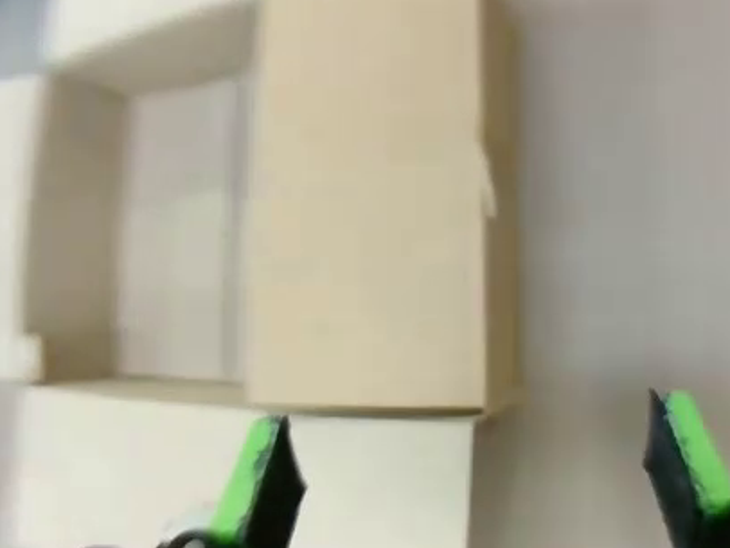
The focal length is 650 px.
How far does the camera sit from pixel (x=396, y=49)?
Approximately 328 mm.
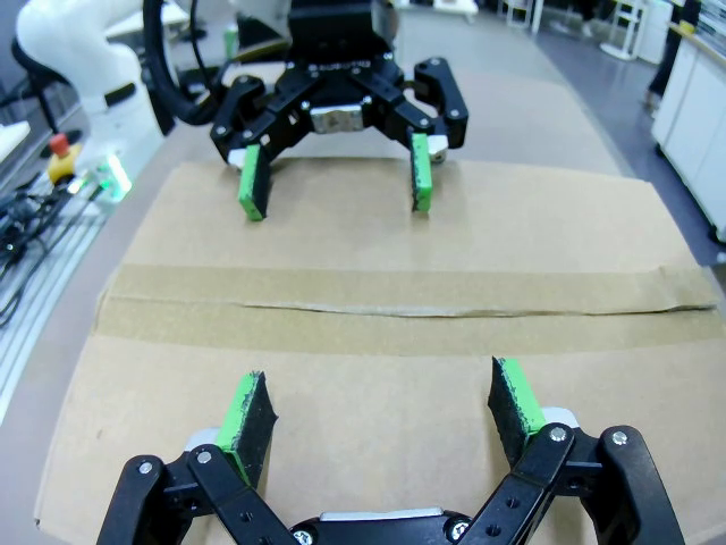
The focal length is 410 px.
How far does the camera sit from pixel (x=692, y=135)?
Approximately 1717 mm.
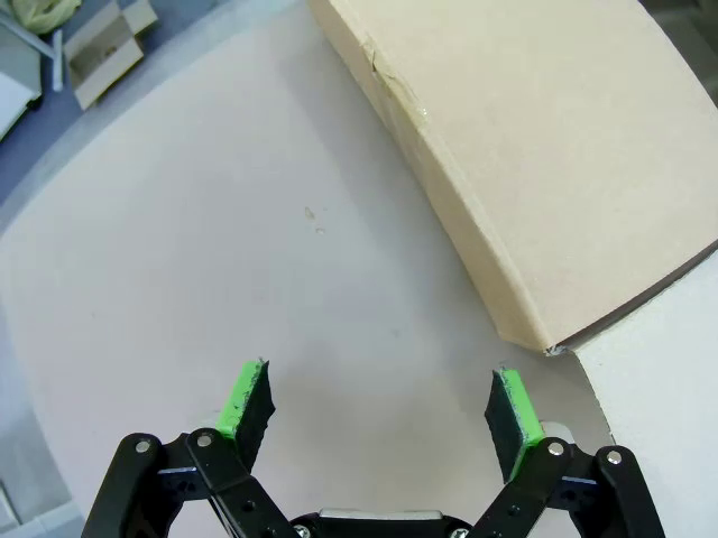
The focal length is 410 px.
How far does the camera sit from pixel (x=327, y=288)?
Approximately 249 mm.
